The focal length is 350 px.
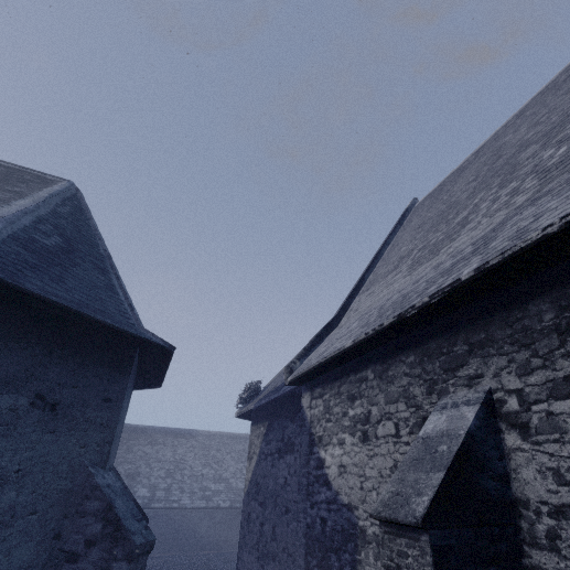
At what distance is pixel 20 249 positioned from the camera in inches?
244

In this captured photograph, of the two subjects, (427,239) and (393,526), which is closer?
(393,526)

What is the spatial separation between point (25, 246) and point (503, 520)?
25.0 feet

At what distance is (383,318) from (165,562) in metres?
24.3

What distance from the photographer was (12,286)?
16.3ft

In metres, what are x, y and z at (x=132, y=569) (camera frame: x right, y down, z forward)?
(-2.25, 4.28, 5.29)

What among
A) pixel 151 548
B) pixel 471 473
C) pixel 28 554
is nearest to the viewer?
pixel 471 473

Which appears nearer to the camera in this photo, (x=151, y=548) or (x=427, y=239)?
(x=151, y=548)

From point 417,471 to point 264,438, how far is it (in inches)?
351

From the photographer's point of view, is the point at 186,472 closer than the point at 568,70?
No

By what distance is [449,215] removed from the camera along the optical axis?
276 inches

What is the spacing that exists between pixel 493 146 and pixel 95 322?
29.9 feet

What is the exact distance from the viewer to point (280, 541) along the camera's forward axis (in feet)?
27.4

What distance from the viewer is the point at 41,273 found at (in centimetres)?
616

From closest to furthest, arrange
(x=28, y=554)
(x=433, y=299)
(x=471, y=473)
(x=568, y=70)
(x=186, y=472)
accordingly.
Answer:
1. (x=471, y=473)
2. (x=433, y=299)
3. (x=28, y=554)
4. (x=568, y=70)
5. (x=186, y=472)

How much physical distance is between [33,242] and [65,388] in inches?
106

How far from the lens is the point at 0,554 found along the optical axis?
4.76m

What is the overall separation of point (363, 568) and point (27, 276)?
21.3ft

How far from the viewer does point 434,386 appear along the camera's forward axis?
403 cm

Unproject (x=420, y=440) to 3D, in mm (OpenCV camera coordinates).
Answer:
(1398, 1596, 3429)

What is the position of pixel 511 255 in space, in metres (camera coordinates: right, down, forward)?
(2.02, -0.26, 2.99)

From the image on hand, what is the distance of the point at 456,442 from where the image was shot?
2949 mm

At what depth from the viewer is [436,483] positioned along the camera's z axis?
2704mm
